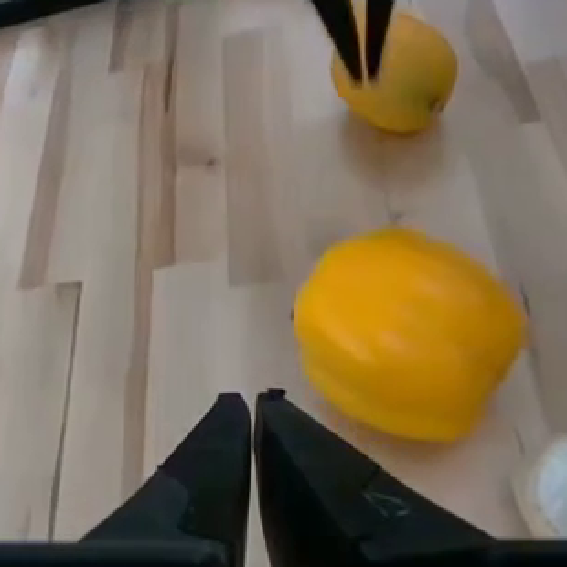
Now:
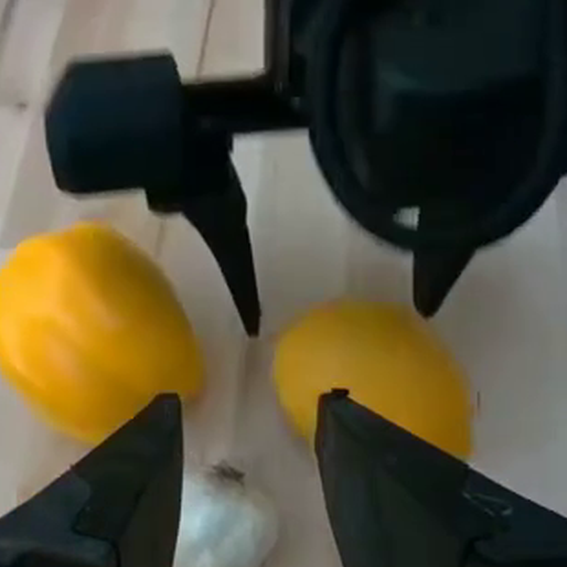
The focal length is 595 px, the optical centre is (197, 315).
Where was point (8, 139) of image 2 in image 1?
[206, 192]
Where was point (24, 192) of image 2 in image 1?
[238, 235]
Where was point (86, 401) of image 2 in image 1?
[449, 378]
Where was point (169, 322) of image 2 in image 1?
[504, 293]
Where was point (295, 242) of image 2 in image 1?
[534, 229]
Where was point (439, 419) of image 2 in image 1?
out of view
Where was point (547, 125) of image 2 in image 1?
moved
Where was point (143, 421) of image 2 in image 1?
on the gripper
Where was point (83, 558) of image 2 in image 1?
on the gripper
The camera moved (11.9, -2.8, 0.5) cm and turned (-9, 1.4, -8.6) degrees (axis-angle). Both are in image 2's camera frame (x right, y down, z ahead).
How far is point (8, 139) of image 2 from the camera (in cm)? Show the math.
Match in image 1: (206, 192)
Lens distortion: small
Without the rotation = (206, 192) rotated by (9, -1.4, 8.6) degrees = (218, 93)
Disparity in x = 218 - 8 = 210 px
Pixels from centre = 218 - 197 = 21 px
Depth = (focal length × move right - pixels from centre × move ahead) / disparity = (595 × 11.9 - 21 × 0.5) / 210 = (7080.5 - 10.5) / 210 = 7070 / 210 = 33.7 cm
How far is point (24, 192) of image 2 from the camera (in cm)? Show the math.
Match in image 1: (238, 235)
Lens distortion: small
Without the rotation = (238, 235) rotated by (9, -1.4, 8.6) degrees = (244, 144)
Disparity in x = 244 - 24 = 220 px
Pixels from centre = 244 - 197 = 47 px
Depth = (focal length × move right - pixels from centre × move ahead) / disparity = (595 × 11.9 - 47 × 0.5) / 220 = (7080.5 - 23.5) / 220 = 7057 / 220 = 32.1 cm
